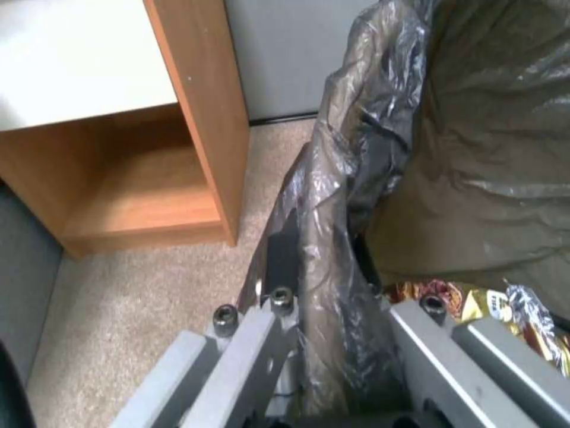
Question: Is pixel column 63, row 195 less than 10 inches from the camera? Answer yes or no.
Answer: no

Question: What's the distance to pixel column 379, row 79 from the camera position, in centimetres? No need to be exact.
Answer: Looks like 13 centimetres.

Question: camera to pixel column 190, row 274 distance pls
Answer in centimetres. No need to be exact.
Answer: Estimated at 64 centimetres.

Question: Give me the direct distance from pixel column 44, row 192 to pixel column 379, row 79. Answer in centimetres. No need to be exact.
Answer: Roughly 74 centimetres.

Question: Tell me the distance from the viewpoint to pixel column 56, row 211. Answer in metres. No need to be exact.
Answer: That's 0.64 metres.

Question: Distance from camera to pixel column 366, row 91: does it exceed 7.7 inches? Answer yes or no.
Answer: no

